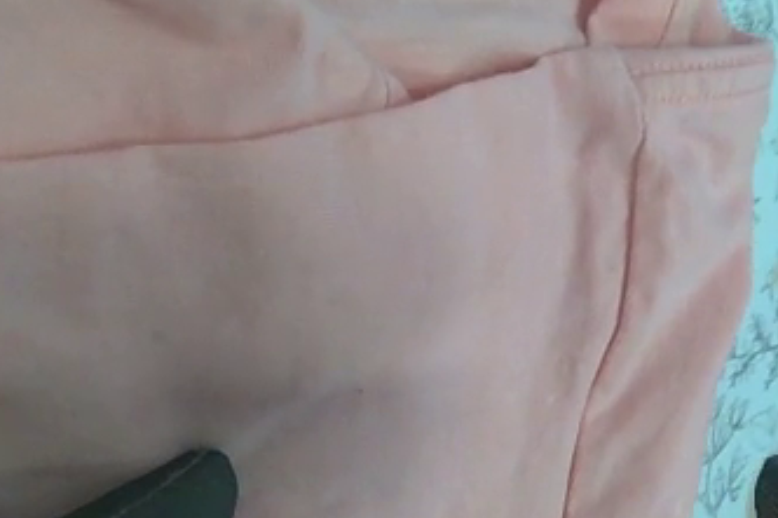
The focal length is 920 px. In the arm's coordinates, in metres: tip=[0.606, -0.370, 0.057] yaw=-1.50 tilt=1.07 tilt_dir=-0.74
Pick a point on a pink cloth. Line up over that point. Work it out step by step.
Pink cloth: at (132, 186)
Going straight down, the gripper lands at: (367, 439)
Offset right in the image ≈ -0.040 m
Offset up in the image ≈ 0.046 m
Image right, in the arm's axes = (cos(yaw), sin(yaw)) = (cos(-1.50), sin(-1.50)) = (0.071, -0.997)
Image up, in the arm's axes = (-sin(yaw), cos(yaw)) = (0.997, 0.071)
Move = offset right * image right + offset up * image up = -0.040 * (0.071, -0.997) + 0.046 * (0.997, 0.071) = (0.043, 0.043) m
Target = tip + move = (0.606, -0.370) + (0.043, 0.043) = (0.649, -0.327) m
Distance to move = sqrt(0.043^2 + 0.043^2) = 0.061 m
Lined up before the move (within 0.02 m)? 0.061 >= 0.02, so no
